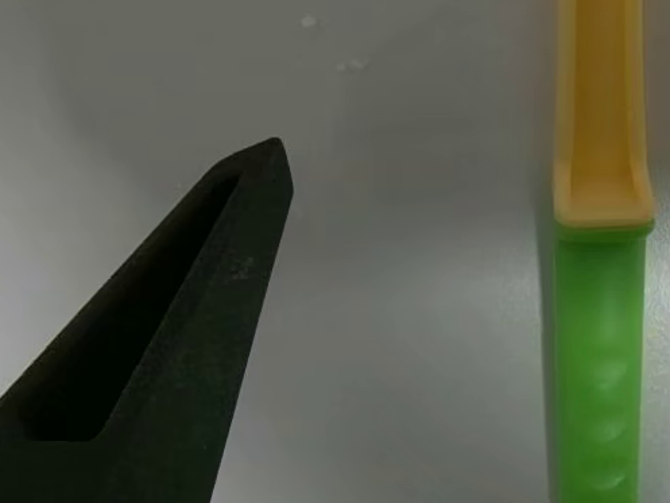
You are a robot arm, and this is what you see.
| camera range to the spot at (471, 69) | 13.2 centimetres |
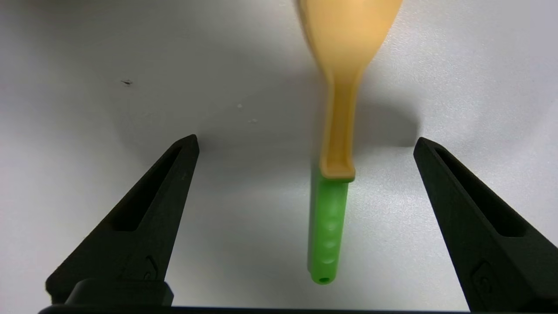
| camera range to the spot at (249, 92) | 11.3 centimetres |
